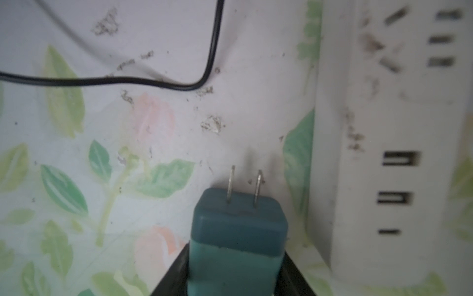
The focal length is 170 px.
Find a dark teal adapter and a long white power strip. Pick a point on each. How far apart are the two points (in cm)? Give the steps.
Dark teal adapter: pixel (250, 246), depth ~ 6.9 cm
Long white power strip: pixel (395, 82), depth ~ 5.7 cm
Gap across the image ~ 7.6 cm
Depth gap = 6.9 - 5.7 = 1.2 cm
Straight-line distance = sqrt(gap across the image**2 + depth gap**2) = sqrt(7.6**2 + 1.2**2) = 7.7 cm
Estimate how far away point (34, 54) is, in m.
0.090
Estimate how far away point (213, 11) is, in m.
0.079
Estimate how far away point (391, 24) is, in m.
0.054
